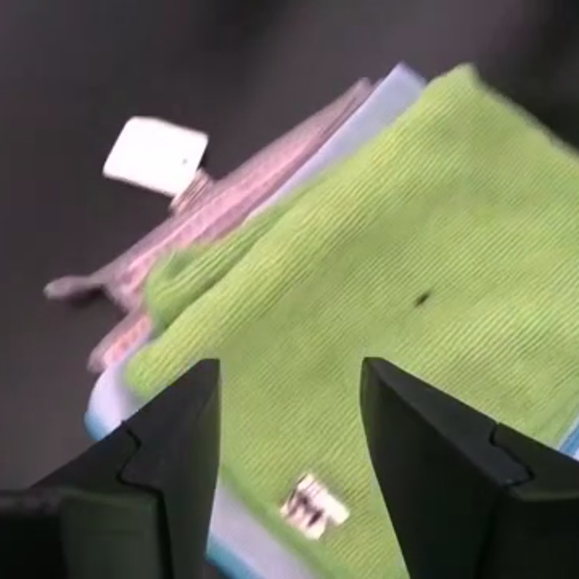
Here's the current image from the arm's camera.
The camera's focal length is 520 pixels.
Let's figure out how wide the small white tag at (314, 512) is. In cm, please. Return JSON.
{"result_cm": 1.7}
